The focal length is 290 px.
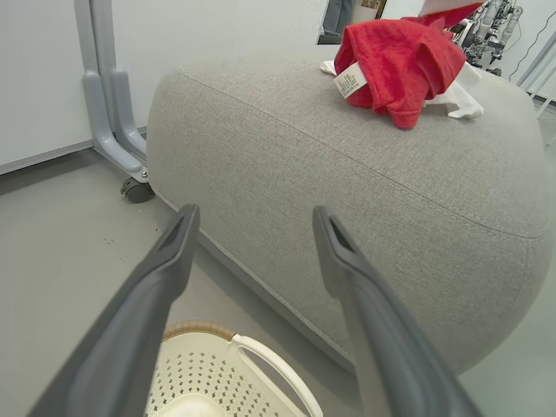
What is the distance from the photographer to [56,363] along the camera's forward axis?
0.356m

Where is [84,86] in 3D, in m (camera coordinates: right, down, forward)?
(-0.417, -0.266, 0.558)

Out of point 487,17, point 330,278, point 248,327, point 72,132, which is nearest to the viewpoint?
point 330,278

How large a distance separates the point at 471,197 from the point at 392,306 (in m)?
0.245

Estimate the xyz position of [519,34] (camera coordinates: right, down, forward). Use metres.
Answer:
(2.245, -1.620, 2.690)

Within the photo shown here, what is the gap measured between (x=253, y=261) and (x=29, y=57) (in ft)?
1.809

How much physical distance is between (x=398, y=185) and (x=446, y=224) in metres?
0.051

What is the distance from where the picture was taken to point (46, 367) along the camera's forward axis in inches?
13.71

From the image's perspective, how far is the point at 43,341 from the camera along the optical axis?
0.369 metres

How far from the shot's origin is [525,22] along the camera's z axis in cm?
262.7

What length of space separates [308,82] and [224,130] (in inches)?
5.01

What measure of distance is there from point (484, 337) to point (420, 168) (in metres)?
0.167

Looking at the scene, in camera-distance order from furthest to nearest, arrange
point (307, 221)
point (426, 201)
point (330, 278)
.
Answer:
point (307, 221)
point (426, 201)
point (330, 278)

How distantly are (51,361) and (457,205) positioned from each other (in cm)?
52.3

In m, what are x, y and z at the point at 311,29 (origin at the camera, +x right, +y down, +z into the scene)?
(0.141, -0.750, 1.173)

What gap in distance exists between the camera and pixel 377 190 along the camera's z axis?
27.8 centimetres

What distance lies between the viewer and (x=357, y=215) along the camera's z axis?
0.283m

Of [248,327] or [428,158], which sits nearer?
[428,158]

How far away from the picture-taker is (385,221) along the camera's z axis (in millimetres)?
274

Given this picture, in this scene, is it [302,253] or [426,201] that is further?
[302,253]

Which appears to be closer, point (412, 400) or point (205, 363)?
point (412, 400)

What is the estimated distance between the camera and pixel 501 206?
10.48 inches

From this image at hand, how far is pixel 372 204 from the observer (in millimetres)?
278
